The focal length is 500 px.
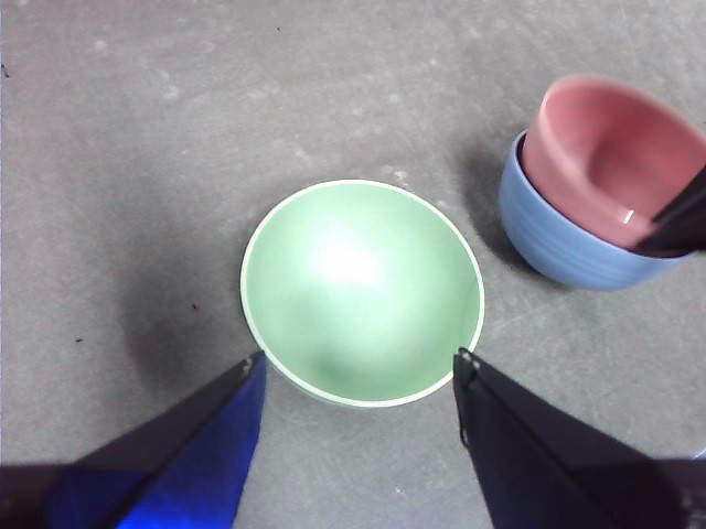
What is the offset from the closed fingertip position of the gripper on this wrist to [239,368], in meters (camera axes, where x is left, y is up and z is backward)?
(0.028, 0.003, 0.015)

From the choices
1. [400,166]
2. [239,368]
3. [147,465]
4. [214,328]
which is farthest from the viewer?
[400,166]

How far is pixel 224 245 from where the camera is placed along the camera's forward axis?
1.270 feet

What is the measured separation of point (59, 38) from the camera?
454mm

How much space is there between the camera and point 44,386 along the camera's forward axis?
0.321m

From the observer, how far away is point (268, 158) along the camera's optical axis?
0.432 metres

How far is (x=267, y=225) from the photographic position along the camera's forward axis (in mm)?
314

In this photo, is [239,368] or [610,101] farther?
[610,101]

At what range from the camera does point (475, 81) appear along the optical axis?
52.3cm

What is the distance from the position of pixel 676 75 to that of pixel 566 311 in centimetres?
36.9

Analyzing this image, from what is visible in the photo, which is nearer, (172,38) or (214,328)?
(214,328)

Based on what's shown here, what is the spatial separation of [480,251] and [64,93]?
378 millimetres

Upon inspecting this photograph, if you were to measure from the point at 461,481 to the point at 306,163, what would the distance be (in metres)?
0.279

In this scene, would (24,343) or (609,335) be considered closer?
(24,343)

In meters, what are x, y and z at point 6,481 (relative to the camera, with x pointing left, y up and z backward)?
(0.040, -0.024, -0.055)

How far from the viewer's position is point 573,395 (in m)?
0.379

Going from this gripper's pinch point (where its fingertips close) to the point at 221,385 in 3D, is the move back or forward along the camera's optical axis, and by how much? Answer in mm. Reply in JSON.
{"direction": "back", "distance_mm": 25}

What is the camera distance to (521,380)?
377 millimetres

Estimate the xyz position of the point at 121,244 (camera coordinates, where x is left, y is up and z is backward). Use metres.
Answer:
(0.178, 0.016, -0.373)

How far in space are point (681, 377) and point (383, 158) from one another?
305mm

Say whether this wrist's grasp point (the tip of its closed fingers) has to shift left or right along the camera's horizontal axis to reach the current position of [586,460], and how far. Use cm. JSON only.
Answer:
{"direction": "right", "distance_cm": 3.5}

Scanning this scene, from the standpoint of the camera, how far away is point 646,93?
559mm

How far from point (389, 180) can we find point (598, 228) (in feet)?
0.614

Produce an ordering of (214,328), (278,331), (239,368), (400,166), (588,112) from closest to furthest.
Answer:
(239,368) < (278,331) < (214,328) < (588,112) < (400,166)

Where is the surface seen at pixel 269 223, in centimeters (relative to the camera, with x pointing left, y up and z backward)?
(5.8, 2.7, -31.6)

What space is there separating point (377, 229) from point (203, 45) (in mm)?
270

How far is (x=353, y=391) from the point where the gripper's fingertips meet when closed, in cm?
18.0
